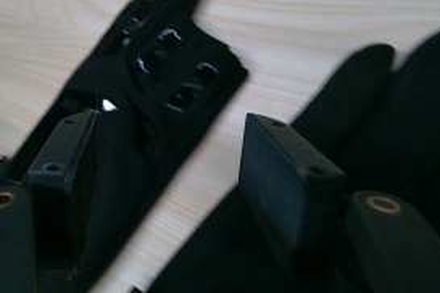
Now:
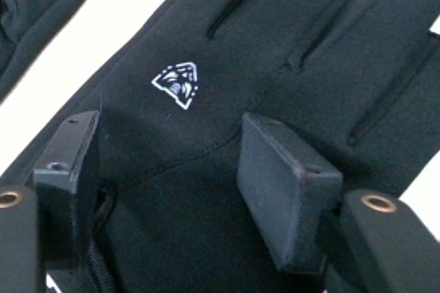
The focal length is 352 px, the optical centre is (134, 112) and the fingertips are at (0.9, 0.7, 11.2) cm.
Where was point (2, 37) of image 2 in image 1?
[146, 163]
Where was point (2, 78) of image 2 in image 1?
[147, 196]
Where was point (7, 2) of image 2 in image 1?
[149, 133]
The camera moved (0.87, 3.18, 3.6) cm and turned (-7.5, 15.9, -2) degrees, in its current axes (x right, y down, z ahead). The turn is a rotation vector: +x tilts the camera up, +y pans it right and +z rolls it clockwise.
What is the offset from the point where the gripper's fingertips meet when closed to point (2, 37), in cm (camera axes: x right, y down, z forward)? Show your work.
Same point in image 1: (146, 163)
Lens distortion: small
Without the rotation = (146, 163) rotated by (7.5, -15.9, 2) degrees = (46, 116)
Shift in y = 116 − 37 = 79 px
Pixels from centre = 116 − 112 = 4 px
Depth = (focal length × move down − pixels from centre × move ahead) ÷ shift = (352 × 3.18 − 4 × 3.6) ÷ 79 = (1119.36 − 14.4) ÷ 79 = 1104.96 ÷ 79 = 14.0 cm
Right of the camera = (x − centre x) × depth ÷ focal length = (2 − 134) × 14.0 ÷ 352 = -5.2 cm
Down from the camera = (y − centre y) × depth ÷ focal length = (37 − 112) × 14.0 ÷ 352 = -3.0 cm
Offset = (right, down, depth) − fingertips = (-5.2, -3.0, 14.0) − (0.9, 0.7, 11.2) = (-6.1, -3.7, 2.8) cm
Between the fingers? no
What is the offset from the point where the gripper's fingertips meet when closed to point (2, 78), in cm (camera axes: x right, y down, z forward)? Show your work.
Same point in image 1: (147, 196)
Lens distortion: small
Without the rotation = (147, 196) rotated by (7.5, -15.9, 2) degrees = (46, 149)
Shift in y = 149 − 78 = 71 px
Pixels from centre = 149 − 112 = 37 px
Depth = (focal length × move down − pixels from centre × move ahead) ÷ shift = (352 × 3.18 − 37 × 3.6) ÷ 71 = (1119.36 − 133.2) ÷ 71 = 986.16 ÷ 71 = 13.9 cm
Right of the camera = (x − centre x) × depth ÷ focal length = (2 − 134) × 13.9 ÷ 352 = -5.2 cm
Down from the camera = (y − centre y) × depth ÷ focal length = (78 − 112) × 13.9 ÷ 352 = -1.3 cm
Offset = (right, down, depth) − fingertips = (-5.2, -1.3, 13.9) − (0.9, 0.7, 11.2) = (-6.1, -2.0, 2.7) cm
Between the fingers? no
